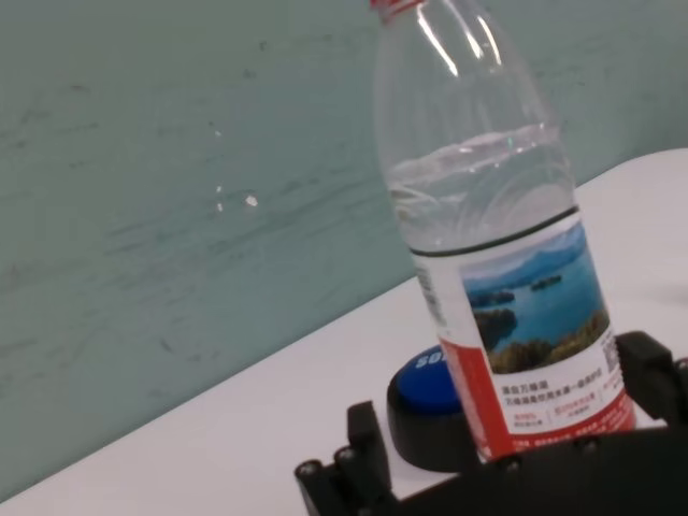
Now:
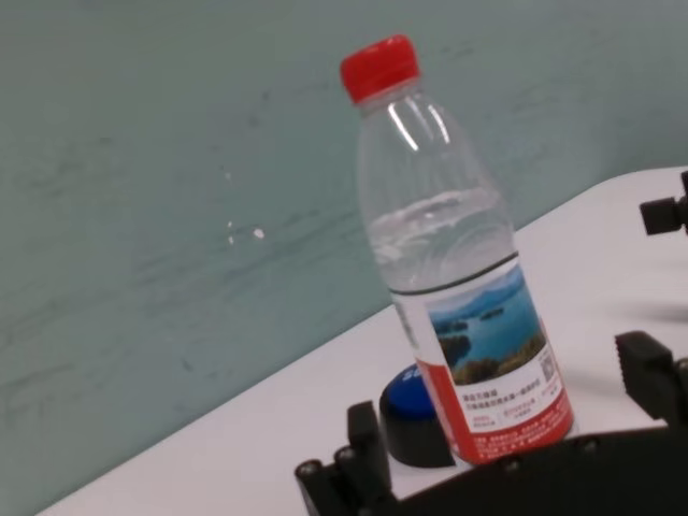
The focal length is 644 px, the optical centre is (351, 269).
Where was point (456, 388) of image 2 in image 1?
[493, 378]
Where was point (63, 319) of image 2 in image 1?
[26, 290]
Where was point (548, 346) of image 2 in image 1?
[611, 328]
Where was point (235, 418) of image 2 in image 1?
[221, 408]
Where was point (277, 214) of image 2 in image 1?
[274, 180]
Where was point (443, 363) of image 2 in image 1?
[478, 345]
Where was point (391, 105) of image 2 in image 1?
[422, 6]
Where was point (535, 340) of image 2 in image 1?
[598, 318]
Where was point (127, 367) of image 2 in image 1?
[99, 346]
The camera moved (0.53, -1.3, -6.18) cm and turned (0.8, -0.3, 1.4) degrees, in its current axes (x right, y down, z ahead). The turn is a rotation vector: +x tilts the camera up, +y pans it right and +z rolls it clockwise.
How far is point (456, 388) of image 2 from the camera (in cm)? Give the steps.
Same point in image 1: (493, 378)
Lens distortion: small
Without the rotation = (493, 378) rotated by (-0.8, 0.3, -1.4) degrees = (500, 384)
Parallax in x = 500 - 456 = 44 px
Pixels from centre = 500 - 351 = 149 px
Depth = (focal length * move right - pixels from centre * move ahead) / parallax = (644 * 0.53 - 149 * (-6.18)) / 44 = (341.32 - (-920.82)) / 44 = 1262.14 / 44 = 28.7 cm
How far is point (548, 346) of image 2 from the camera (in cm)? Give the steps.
Same point in image 1: (611, 328)
Lens distortion: small
Without the rotation = (611, 328) rotated by (-0.8, 0.3, -1.4) degrees = (617, 331)
Parallax in x = 617 - 548 = 69 px
Pixels from centre = 617 - 351 = 266 px
Depth = (focal length * move right - pixels from centre * move ahead) / parallax = (644 * 0.53 - 266 * (-6.18)) / 69 = (341.32 - (-1643.88)) / 69 = 1985.2 / 69 = 28.8 cm
